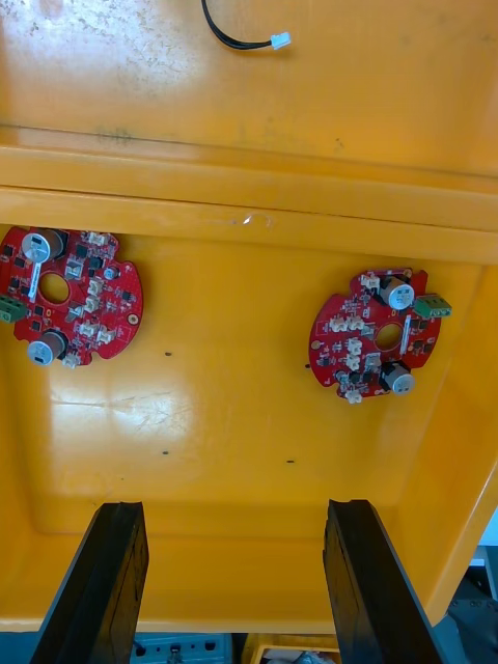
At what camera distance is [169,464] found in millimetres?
310

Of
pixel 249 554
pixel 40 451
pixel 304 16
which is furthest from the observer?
pixel 249 554

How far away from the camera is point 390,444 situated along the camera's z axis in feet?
1.020

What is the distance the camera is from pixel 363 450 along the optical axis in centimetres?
31.2

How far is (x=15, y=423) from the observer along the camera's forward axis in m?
0.288

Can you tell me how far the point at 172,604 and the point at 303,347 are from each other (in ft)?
0.710

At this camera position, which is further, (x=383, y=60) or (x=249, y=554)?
(x=249, y=554)

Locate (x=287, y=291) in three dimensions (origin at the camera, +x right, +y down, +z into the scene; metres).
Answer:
(0.030, -0.019, 0.254)

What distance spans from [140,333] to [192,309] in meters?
0.037

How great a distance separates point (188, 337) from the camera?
0.867 ft

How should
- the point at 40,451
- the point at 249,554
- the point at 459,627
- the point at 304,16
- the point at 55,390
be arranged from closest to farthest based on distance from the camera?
the point at 304,16
the point at 55,390
the point at 40,451
the point at 249,554
the point at 459,627

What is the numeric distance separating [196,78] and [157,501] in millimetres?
298

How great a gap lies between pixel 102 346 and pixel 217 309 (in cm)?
7.3

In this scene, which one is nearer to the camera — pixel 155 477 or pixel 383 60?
pixel 383 60

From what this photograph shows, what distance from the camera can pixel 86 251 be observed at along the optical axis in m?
0.222

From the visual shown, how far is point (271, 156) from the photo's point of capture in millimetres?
217

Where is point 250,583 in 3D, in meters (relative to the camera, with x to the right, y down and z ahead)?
(0.009, 0.206, 0.318)

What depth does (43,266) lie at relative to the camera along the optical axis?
22.9 cm

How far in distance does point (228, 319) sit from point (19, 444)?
0.600ft

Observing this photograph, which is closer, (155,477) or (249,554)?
(155,477)

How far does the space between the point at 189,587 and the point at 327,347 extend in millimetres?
219

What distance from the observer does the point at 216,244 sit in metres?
0.239

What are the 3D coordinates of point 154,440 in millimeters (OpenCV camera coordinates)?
(-63, 87, 300)
